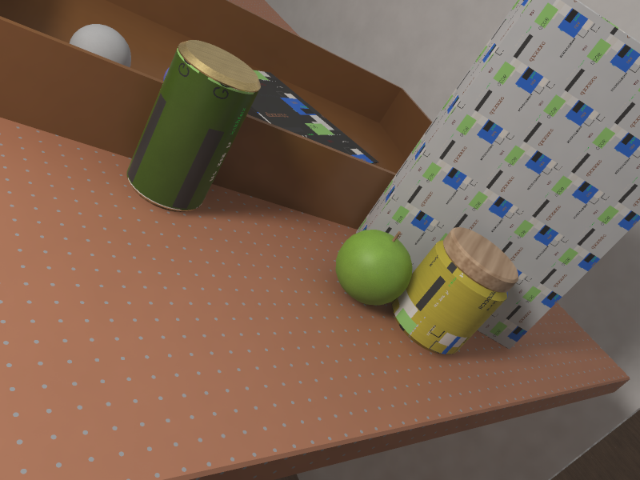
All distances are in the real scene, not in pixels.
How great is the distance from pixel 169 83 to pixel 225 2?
45.5cm

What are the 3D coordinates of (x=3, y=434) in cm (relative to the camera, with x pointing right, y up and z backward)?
(-14.1, -8.6, -24.2)

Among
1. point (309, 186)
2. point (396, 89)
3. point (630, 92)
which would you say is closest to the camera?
point (630, 92)

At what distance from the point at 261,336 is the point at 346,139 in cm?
45.9

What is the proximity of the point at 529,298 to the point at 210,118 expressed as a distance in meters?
0.345

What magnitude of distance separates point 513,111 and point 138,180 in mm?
312

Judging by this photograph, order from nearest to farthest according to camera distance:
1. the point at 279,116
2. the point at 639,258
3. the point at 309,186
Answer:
the point at 309,186, the point at 279,116, the point at 639,258

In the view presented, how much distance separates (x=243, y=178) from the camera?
51.5cm

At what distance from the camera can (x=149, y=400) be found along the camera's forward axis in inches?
11.57

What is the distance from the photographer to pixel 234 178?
512mm

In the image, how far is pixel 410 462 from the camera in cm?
112.4

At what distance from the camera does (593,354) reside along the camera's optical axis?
0.663m

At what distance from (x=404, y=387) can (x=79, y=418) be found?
240mm

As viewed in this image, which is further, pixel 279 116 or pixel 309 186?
pixel 279 116

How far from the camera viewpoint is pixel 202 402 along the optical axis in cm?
31.1

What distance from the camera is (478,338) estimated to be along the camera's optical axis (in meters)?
0.544

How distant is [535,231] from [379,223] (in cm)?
14.2

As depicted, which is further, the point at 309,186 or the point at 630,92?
the point at 309,186

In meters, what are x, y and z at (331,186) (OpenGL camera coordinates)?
(0.012, 0.054, -0.549)

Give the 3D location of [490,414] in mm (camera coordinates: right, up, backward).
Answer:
(147, -150, -467)

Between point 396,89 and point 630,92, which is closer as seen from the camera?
point 630,92

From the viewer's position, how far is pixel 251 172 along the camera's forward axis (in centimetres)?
51.3

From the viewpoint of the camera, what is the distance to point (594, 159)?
46.1 cm
